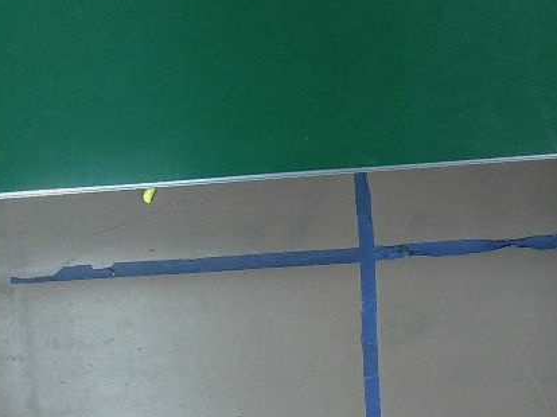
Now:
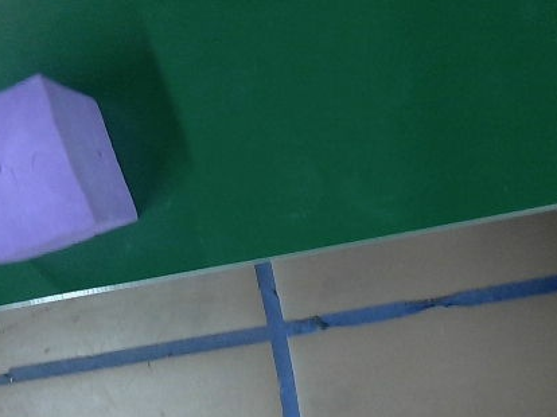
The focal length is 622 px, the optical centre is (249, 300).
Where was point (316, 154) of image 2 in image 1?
[451, 78]
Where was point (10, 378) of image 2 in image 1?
[112, 272]
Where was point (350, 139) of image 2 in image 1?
[481, 69]
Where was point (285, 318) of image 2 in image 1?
[376, 243]
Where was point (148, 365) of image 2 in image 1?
[244, 273]
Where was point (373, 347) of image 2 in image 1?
[450, 278]
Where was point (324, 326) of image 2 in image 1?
[410, 253]
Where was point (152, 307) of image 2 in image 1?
[256, 220]
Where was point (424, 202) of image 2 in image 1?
[537, 130]
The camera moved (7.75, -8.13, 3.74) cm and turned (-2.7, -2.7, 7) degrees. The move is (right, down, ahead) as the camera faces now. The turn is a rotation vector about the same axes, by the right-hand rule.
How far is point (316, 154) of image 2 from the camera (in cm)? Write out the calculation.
In image 1: (451, 78)
Lens distortion: small
Corrected for the turn = (451, 78) rotated by (2.7, 2.7, -7) degrees = (457, 15)
Parallax in x = 457 - 316 = 141 px
Pixels from centre = 457 - 249 = 208 px
Depth = (focal length * move right - pixels from centre * move ahead) / parallax = (622 * 7.75 - 208 * 3.74) / 141 = (4820.5 - 777.92) / 141 = 4042.58 / 141 = 28.7 cm
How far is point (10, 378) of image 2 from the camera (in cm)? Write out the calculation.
In image 1: (112, 272)
Lens distortion: small
Corrected for the turn = (112, 272) rotated by (2.7, 2.7, -7) degrees = (138, 258)
Parallax in x = 138 - 10 = 128 px
Pixels from centre = 138 - 249 = -111 px
Depth = (focal length * move right - pixels from centre * move ahead) / parallax = (622 * 7.75 - (-111) * 3.74) / 128 = (4820.5 - (-415.14)) / 128 = 5235.64 / 128 = 40.9 cm
